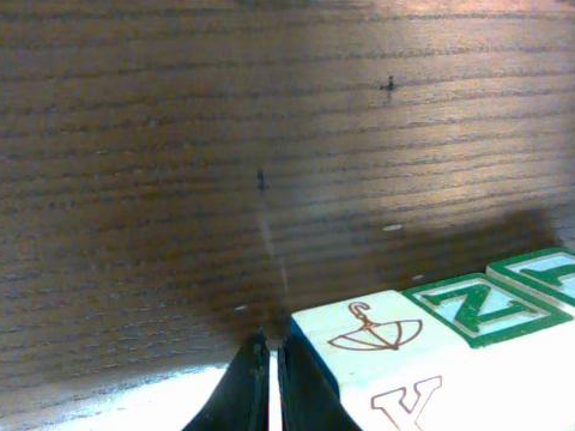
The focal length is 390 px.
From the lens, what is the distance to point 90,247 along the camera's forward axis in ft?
0.263

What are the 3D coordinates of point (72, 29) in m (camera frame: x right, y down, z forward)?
(-0.040, -0.035, 0.070)

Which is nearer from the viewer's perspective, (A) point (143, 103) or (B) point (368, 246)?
(A) point (143, 103)

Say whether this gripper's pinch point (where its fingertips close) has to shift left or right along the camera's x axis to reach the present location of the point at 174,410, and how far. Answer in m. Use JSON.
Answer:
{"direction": "left", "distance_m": 0.024}

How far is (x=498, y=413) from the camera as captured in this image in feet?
0.282

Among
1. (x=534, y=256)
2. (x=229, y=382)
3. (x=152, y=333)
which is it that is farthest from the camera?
(x=534, y=256)

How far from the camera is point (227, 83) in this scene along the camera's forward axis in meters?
0.082

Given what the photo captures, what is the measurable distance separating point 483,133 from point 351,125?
40mm

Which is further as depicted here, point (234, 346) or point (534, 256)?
point (534, 256)

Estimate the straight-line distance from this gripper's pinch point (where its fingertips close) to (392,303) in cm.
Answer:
3.3

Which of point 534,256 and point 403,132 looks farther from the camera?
point 534,256

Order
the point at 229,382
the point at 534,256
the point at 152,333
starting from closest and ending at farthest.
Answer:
the point at 229,382
the point at 152,333
the point at 534,256

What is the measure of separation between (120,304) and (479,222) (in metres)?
0.098

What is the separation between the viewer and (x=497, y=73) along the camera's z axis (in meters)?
0.103

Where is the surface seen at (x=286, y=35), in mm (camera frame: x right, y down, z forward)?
(0, -39, 83)

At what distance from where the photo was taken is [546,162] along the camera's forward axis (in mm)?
116

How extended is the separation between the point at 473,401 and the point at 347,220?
48 millimetres

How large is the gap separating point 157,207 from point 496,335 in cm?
7.8

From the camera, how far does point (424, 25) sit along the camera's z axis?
9.3cm

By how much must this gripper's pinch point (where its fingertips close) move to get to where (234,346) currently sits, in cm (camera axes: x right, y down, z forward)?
(-0.9, -0.1, 0.1)

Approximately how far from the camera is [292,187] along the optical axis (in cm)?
9.2

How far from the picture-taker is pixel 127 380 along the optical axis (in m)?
0.089

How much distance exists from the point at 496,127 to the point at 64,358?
0.122 m

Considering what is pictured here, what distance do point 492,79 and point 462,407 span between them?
0.081 meters

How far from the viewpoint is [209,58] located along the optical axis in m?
0.079

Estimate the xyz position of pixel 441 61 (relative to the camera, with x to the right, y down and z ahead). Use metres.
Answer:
(0.038, -0.038, 0.097)

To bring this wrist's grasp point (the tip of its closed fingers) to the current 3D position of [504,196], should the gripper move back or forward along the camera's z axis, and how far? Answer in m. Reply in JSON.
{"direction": "forward", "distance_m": 0.019}
